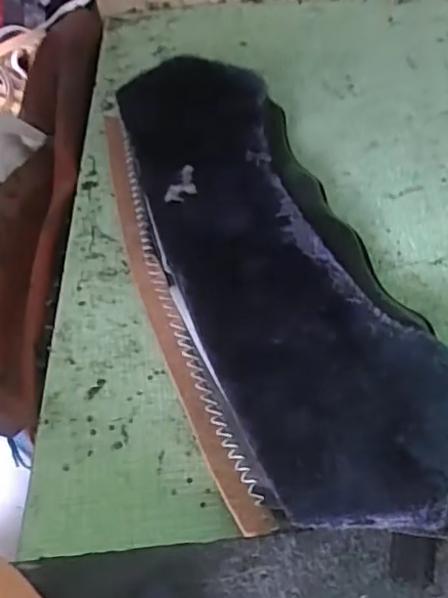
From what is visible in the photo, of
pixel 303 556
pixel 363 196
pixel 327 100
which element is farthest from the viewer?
pixel 327 100

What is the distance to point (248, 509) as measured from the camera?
0.661 ft

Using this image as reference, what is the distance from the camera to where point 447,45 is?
0.413 metres

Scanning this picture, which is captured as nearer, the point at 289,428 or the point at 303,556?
the point at 303,556

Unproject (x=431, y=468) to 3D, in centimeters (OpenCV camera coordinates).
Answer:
(7.0, 5.7, 18.3)

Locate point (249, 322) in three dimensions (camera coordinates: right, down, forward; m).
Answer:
(0.011, 0.011, 0.250)

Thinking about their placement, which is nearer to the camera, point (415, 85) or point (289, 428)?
point (289, 428)

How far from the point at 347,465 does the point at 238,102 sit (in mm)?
234

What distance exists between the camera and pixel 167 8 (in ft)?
1.552

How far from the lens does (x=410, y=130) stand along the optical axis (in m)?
0.358

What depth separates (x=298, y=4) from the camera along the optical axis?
1.536ft

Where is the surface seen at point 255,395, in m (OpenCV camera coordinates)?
(0.013, 0.039, 0.224)

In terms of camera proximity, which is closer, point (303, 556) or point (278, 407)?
point (303, 556)

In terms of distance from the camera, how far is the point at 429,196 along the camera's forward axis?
0.320 metres

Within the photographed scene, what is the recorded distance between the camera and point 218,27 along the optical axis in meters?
0.458

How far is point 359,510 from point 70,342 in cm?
16.3

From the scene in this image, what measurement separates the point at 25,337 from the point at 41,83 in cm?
23.2

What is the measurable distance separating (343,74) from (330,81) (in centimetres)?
1.2

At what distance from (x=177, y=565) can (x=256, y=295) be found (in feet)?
0.399

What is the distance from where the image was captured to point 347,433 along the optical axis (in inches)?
8.01

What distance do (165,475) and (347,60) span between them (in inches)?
12.40

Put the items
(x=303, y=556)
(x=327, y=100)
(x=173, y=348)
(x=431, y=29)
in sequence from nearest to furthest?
1. (x=303, y=556)
2. (x=173, y=348)
3. (x=327, y=100)
4. (x=431, y=29)

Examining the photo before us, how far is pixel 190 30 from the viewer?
1.498 ft
